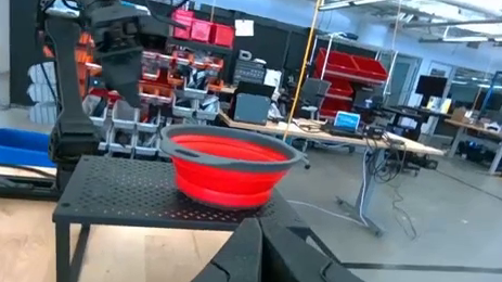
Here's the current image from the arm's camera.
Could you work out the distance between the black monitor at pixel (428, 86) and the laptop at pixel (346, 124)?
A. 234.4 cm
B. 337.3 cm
B
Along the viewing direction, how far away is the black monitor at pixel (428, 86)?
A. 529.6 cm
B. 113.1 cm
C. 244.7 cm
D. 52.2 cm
A
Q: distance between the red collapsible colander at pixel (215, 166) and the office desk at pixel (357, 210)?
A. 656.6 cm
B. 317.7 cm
B
